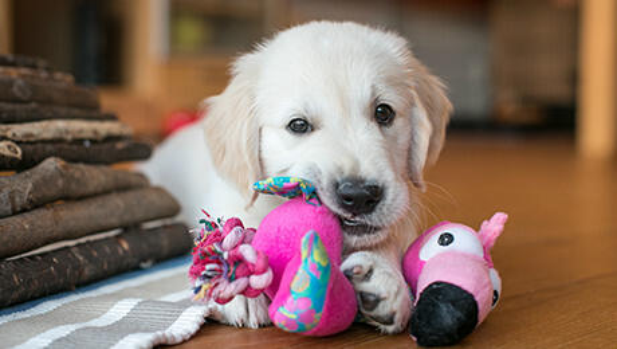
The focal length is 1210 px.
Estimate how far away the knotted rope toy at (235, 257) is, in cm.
61.2
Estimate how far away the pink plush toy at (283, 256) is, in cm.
61.3
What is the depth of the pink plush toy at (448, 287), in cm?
62.3
